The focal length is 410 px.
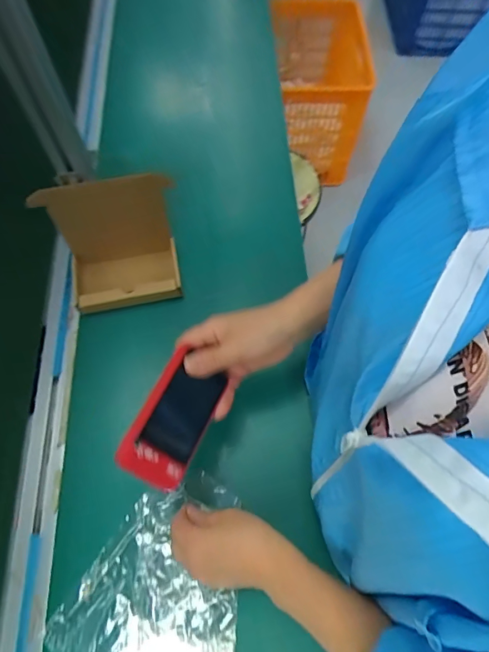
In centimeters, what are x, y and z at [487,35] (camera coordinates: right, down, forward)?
(12.7, -15.1, 21.6)

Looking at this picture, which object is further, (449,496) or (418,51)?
(418,51)

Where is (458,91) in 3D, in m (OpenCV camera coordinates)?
(0.110, -0.120, 0.213)

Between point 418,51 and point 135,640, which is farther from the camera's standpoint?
point 418,51

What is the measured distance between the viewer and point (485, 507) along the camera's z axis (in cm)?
13.1

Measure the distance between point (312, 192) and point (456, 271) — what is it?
38.55 inches

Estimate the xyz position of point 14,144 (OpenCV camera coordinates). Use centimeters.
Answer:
(-37.0, -29.3, 66.7)

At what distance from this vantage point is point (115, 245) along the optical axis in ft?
1.824

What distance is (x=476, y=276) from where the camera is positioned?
17.0cm

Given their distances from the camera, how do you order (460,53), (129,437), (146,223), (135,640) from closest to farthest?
(460,53), (129,437), (135,640), (146,223)

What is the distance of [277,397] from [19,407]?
0.527 m

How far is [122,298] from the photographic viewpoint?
524 mm

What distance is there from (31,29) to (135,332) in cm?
37.3

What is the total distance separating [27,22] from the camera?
38.5 cm

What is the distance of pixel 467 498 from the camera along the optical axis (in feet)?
0.441

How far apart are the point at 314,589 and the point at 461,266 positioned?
27.1cm

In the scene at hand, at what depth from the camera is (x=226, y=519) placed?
0.379 m

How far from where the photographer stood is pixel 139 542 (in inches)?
16.73

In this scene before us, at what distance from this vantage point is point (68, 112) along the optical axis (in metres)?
0.534

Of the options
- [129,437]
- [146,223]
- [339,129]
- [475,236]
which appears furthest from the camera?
[339,129]

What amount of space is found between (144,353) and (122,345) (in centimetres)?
4.1

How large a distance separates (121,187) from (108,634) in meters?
0.460

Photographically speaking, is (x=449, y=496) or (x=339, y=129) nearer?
(x=449, y=496)
